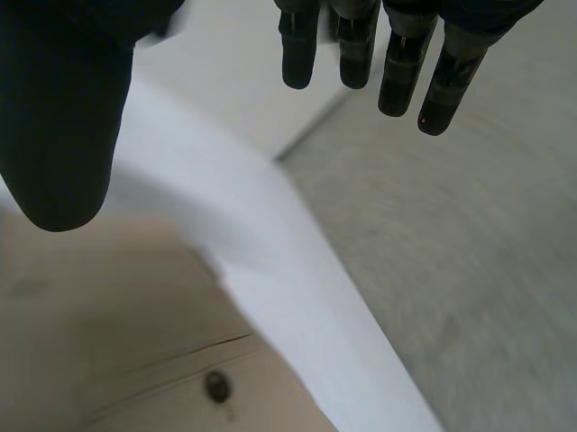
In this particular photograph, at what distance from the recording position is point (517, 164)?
624 millimetres

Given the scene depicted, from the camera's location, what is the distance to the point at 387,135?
31.85 inches

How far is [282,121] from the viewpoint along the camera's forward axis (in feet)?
2.987

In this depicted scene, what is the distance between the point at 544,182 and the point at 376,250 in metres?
0.314

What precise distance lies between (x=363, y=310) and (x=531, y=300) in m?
0.275

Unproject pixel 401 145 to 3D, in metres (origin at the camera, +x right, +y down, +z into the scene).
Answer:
(0.255, -0.149, 0.779)

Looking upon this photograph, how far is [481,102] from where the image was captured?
0.698 meters

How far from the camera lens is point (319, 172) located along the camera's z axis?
0.897 metres

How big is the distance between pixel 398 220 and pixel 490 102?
29.1 cm

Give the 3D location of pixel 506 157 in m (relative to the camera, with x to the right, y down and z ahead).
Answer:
(0.401, -0.100, 0.640)

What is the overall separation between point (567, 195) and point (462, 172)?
168 mm

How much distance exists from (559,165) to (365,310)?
417 mm

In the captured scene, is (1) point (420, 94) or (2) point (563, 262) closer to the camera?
(2) point (563, 262)

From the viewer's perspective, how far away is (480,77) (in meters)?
0.713

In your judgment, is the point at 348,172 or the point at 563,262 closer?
the point at 563,262

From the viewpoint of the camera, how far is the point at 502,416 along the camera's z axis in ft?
1.736

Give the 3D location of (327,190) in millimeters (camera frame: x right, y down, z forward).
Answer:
(103, -55, 862)

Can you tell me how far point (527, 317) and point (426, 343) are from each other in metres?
0.163

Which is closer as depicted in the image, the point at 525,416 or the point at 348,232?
the point at 525,416

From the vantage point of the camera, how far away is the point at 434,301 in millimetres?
637

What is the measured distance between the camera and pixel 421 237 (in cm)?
68.9
